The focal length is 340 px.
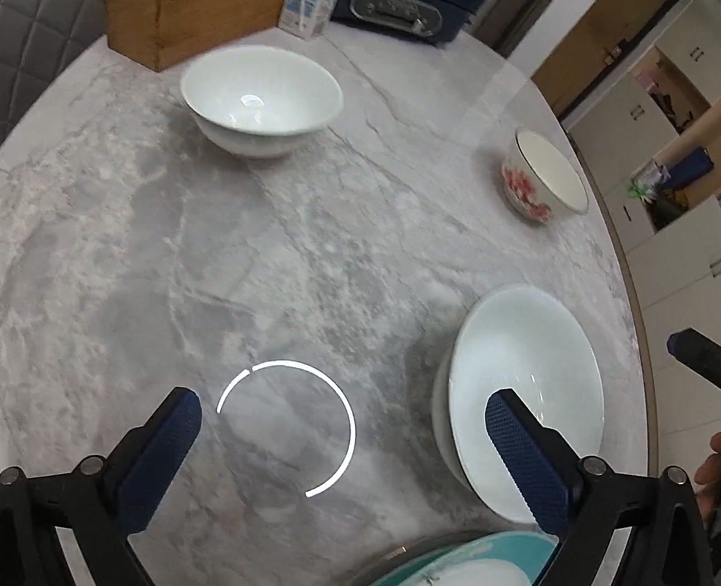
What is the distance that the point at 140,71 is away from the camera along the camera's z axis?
262 millimetres

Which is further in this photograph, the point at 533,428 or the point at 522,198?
the point at 522,198

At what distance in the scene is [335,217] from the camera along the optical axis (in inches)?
10.59

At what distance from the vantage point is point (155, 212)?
0.215 m

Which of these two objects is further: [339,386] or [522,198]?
[522,198]

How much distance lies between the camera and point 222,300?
0.211m

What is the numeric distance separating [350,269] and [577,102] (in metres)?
3.519

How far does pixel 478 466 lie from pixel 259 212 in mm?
236

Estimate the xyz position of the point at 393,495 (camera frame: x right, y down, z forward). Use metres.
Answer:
(0.023, 0.133, 0.200)

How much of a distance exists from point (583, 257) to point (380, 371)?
0.348 metres

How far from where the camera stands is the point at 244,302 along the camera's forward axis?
21.6 centimetres

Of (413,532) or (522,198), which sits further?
(522,198)

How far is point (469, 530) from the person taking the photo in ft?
0.677

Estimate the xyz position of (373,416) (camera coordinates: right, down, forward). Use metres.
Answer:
(0.009, 0.081, 0.218)

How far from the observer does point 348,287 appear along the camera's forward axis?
0.249m

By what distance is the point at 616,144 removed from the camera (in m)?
2.149

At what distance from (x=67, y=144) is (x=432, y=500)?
41.5 cm

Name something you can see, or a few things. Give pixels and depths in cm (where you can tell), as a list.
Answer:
- smaller white bowl [261, 98]: 25.5 cm
- marble table [130, 248]: 19.9 cm
- grey chair [13, 42]
- wooden tissue box [186, 9]
- large white bowl [532, 393]: 25.0 cm
